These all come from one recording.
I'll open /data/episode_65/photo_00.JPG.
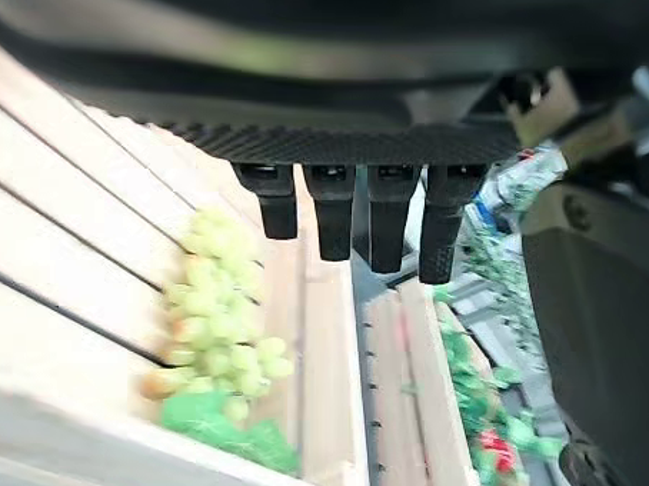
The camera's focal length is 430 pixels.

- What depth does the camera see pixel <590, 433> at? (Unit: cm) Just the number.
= 7
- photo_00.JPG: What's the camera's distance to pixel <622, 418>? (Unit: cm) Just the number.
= 7
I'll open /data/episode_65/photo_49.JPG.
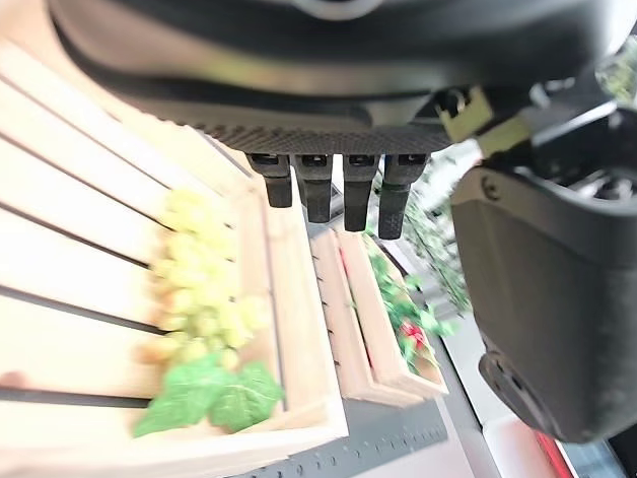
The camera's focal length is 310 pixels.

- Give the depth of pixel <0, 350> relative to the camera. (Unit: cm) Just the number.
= 21
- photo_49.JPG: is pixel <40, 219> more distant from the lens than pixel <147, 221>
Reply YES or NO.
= NO.
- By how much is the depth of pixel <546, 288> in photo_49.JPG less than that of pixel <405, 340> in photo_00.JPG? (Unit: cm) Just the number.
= 63
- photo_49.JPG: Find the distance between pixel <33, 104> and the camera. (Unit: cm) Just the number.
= 32
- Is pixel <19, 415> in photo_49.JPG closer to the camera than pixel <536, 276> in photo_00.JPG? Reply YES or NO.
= NO.
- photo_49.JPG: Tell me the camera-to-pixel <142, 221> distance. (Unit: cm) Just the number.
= 36
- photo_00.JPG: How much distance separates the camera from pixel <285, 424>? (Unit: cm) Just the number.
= 37
